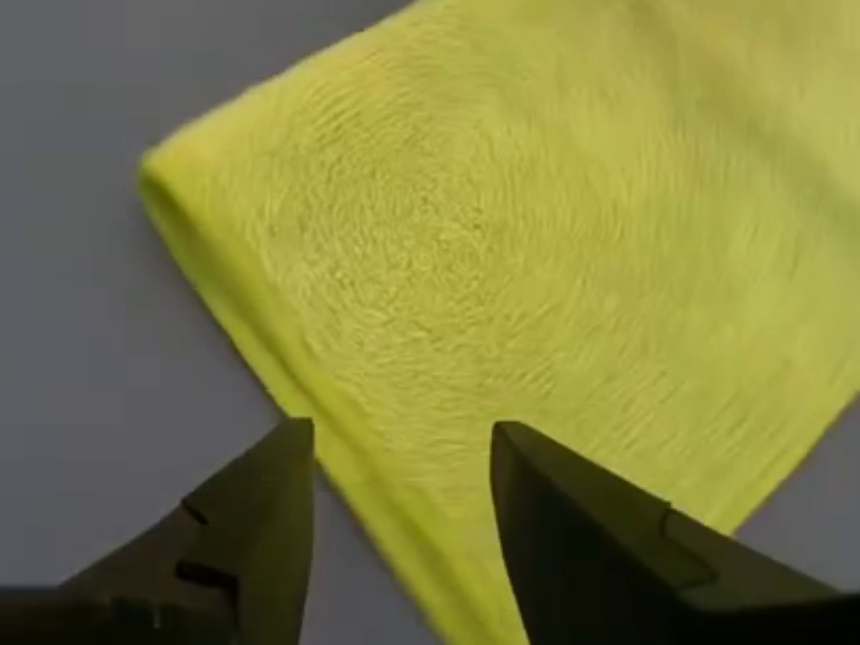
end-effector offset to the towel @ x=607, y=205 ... 6.3 centimetres right, 2.3 centimetres up and 9.1 centimetres forward
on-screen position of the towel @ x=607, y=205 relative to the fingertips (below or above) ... above
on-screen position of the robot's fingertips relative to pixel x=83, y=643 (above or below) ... above
